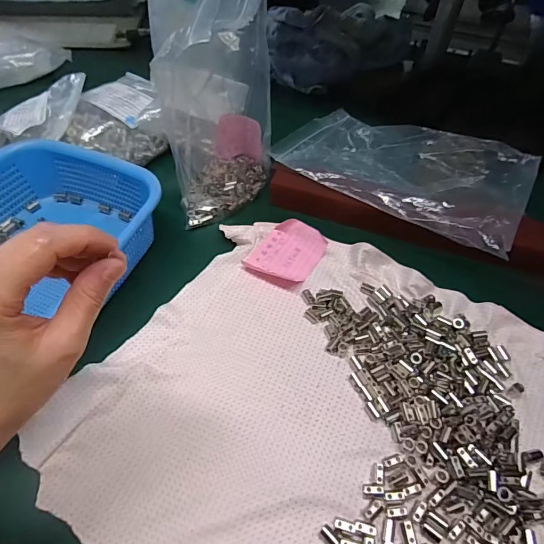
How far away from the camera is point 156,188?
40.5 centimetres

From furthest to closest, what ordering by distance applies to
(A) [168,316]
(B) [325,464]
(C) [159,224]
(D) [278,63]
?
(D) [278,63], (C) [159,224], (A) [168,316], (B) [325,464]

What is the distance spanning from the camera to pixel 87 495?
297 millimetres

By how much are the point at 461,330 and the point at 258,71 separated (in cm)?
36.1

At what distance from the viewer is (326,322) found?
15.51 inches

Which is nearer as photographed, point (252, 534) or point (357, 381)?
point (252, 534)

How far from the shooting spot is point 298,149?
0.508 meters

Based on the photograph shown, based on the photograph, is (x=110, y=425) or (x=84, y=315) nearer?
(x=84, y=315)

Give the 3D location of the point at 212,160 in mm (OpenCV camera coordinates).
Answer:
(-80, -150, 530)

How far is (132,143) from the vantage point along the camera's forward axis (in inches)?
20.88

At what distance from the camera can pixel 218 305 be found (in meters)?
0.405

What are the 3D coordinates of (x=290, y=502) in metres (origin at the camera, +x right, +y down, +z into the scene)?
(0.014, 0.173, 0.296)

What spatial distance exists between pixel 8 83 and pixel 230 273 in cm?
54.5

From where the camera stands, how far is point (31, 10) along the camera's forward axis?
0.807 meters

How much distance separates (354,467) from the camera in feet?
1.034

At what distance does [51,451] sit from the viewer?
0.314 m

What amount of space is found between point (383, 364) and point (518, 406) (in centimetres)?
12.0

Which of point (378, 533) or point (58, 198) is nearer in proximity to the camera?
point (378, 533)

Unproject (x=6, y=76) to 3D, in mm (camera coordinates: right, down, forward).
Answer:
(-430, -316, 638)

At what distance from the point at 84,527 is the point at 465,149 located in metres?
0.563

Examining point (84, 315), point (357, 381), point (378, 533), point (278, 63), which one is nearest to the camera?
point (84, 315)

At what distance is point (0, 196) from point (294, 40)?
0.495 m

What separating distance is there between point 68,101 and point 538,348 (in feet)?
2.038
